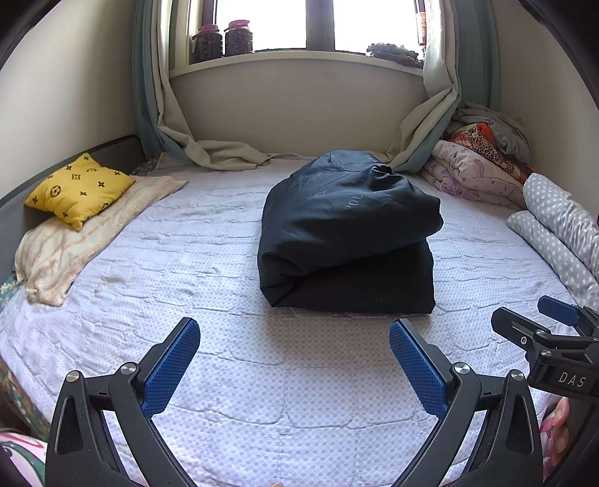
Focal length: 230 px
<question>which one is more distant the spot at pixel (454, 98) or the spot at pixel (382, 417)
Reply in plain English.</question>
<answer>When the spot at pixel (454, 98) and the spot at pixel (382, 417) are compared by camera distance, the farther is the spot at pixel (454, 98).</answer>
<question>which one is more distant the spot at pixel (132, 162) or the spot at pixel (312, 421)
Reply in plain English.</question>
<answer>When the spot at pixel (132, 162) and the spot at pixel (312, 421) are compared by camera distance, the farther is the spot at pixel (132, 162).</answer>
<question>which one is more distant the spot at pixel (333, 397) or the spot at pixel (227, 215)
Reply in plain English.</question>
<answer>When the spot at pixel (333, 397) and the spot at pixel (227, 215) are compared by camera distance, the farther is the spot at pixel (227, 215).</answer>
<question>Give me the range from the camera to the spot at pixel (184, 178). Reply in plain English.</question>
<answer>In camera coordinates, the spot at pixel (184, 178) has a depth of 80.9 centimetres.</answer>
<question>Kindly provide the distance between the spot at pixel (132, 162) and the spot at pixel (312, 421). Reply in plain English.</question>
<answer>Going straight from the spot at pixel (132, 162) to the spot at pixel (312, 421) covers 129.8 centimetres.</answer>
